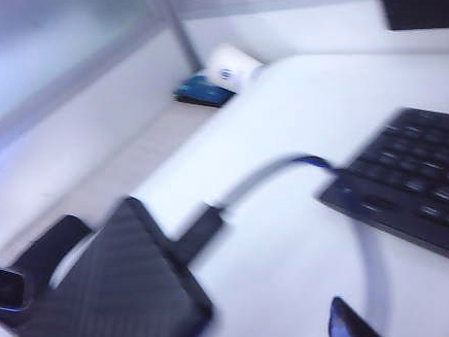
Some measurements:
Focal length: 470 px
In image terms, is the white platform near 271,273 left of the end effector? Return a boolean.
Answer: False
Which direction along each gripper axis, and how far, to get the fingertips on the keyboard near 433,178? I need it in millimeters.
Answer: 192 mm to the right, 147 mm down, 235 mm forward.
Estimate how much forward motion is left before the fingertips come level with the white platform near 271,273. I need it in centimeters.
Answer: 20.6 cm.
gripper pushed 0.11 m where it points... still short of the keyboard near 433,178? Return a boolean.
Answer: True
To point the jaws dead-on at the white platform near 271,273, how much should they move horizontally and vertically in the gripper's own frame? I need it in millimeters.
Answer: 69 mm to the right, 225 mm down.
